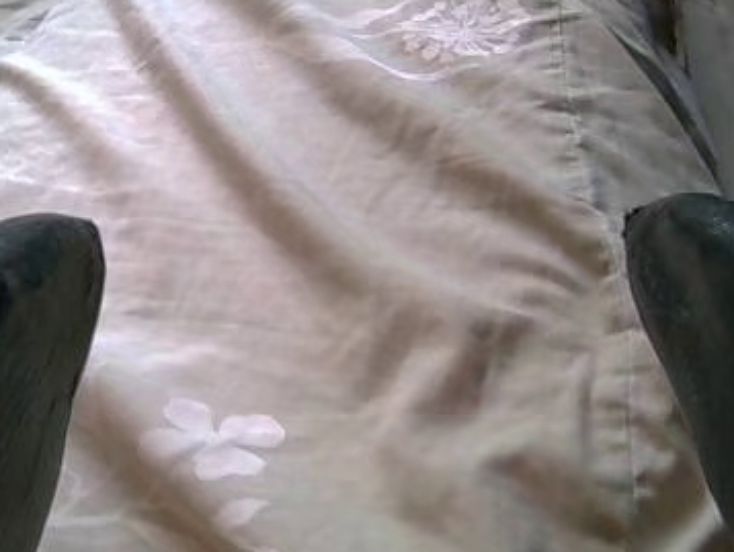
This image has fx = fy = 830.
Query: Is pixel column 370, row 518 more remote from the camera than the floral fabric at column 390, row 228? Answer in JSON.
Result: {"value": false}
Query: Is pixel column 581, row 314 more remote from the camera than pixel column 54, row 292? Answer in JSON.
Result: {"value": true}
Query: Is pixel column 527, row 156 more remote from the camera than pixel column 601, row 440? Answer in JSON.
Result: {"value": true}
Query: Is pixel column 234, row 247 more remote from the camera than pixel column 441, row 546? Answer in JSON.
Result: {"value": true}
